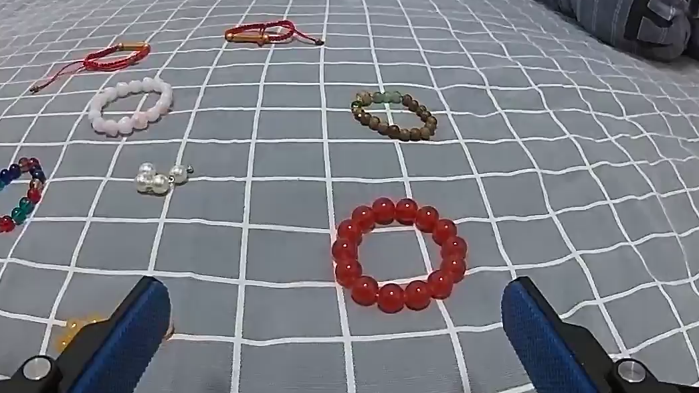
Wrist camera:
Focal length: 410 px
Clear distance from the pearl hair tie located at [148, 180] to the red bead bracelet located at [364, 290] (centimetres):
10
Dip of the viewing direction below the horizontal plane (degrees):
45
